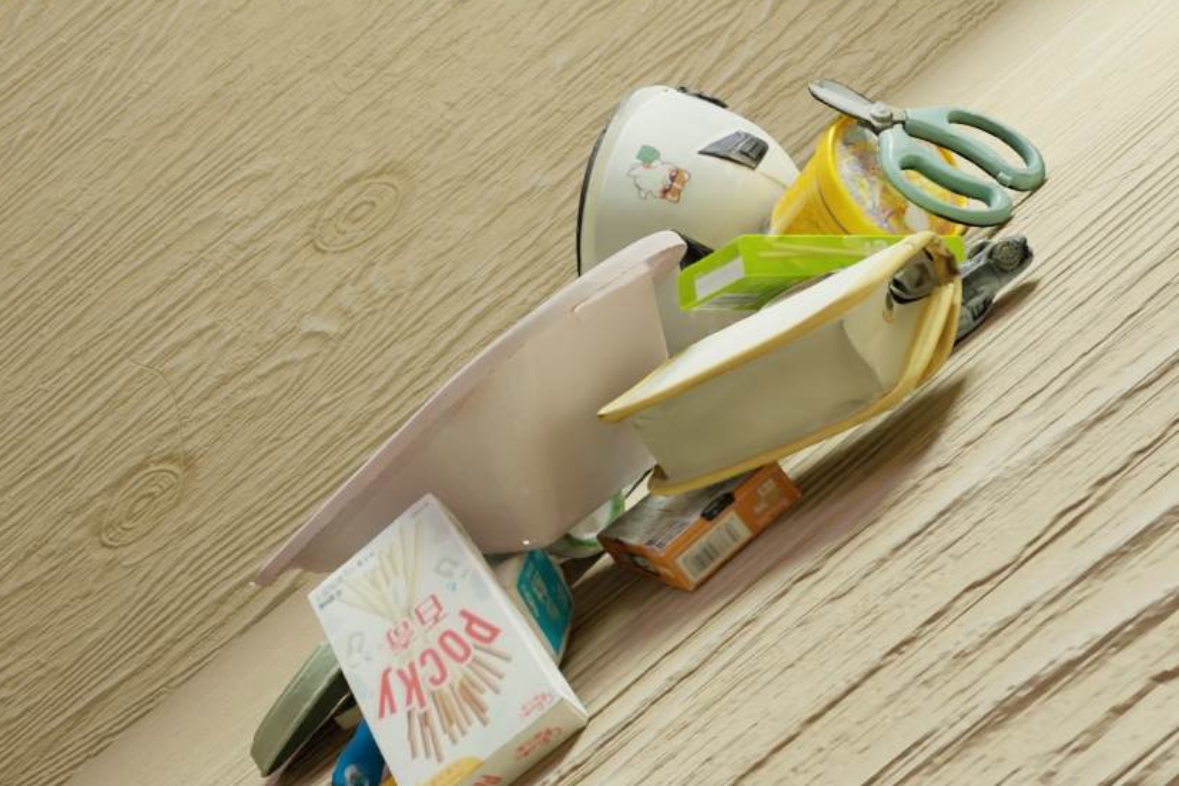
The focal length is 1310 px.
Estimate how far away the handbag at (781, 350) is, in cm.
65.9
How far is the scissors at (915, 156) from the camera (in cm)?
87.5
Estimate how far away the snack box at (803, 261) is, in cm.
81.3
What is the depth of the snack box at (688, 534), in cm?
70.4
